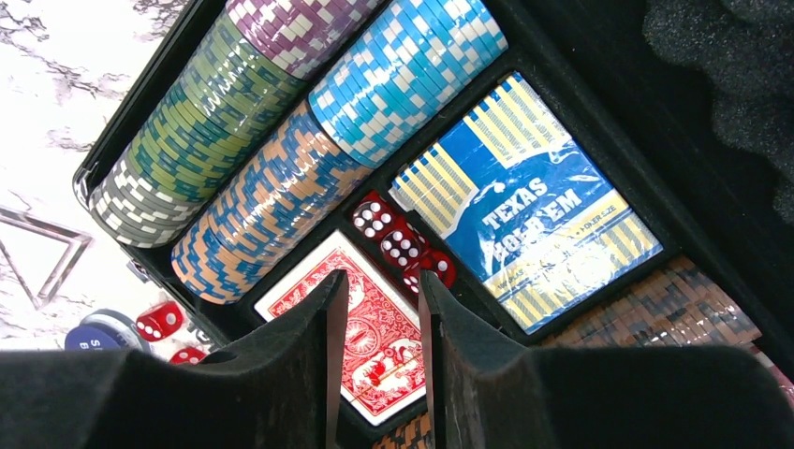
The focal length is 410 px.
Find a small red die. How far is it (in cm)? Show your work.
Position in the image: (373, 215)
Opposite edges: (359, 204), (389, 231)
Span in the image = sqrt((389 - 359)^2 + (231 - 204)^2) = 40 px
Physical span ≈ 1.7 cm
Depth = focal length * physical span / span in the image = 410 * 1.7 / 40 = 17.4 cm
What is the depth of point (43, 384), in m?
0.033
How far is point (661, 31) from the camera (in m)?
0.119
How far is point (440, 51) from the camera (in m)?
0.133
